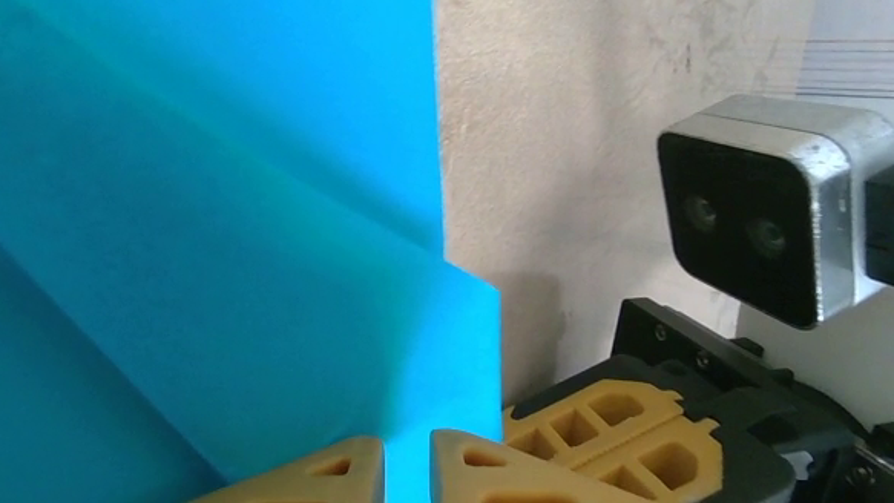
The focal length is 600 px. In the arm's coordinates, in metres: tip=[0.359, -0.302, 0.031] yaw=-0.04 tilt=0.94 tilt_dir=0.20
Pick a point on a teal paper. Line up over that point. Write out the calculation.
Teal paper: pixel (200, 272)
Spot straight below the gripper: (392, 452)
Offset right in the image ≈ -0.029 m
Offset up in the image ≈ 0.037 m
Image right, in the arm's axes = (cos(yaw), sin(yaw)) = (cos(-0.04), sin(-0.04)) = (0.999, -0.040)
Image up, in the arm's axes = (-sin(yaw), cos(yaw)) = (0.040, 0.999)
Move = offset right * image right + offset up * image up = -0.029 * (0.999, -0.040) + 0.037 * (0.040, 0.999) = (-0.027, 0.038) m
Target = tip + move = (0.359, -0.302) + (-0.027, 0.038) = (0.332, -0.264) m
Length of the move = sqrt((-0.027)^2 + 0.038^2) = 0.047 m
Lined up before the move (within 0.02 m)? 0.047 >= 0.02, so no
